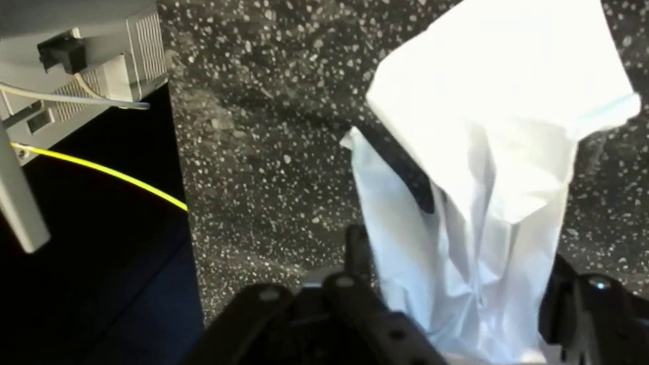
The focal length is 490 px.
> Estimate the depth separation of the spot at pixel (400, 166) relative to the spot at pixel (468, 221). Use centimeters. Roughly is fine.
approximately 3 centimetres
> Work out how far the tissue near (503, 71) is from the camera's viewpoint. Use centimeters. Roughly is fine.
approximately 14 centimetres
> Depth of the spot at pixel (472, 104) from the viewer? Use centimeters. Roughly is fine.
approximately 14 centimetres
> Along the viewing direction, how far away is the spot at pixel (421, 148)? Use centimeters. Roughly is fine.
approximately 15 centimetres
> The spot at pixel (140, 286) is it farther from camera than the spot at pixel (210, 165)? (yes/no)
yes
> Could you estimate how far the spot at pixel (311, 160) is from the camera? Use centimeters. Roughly is fine.
approximately 20 centimetres
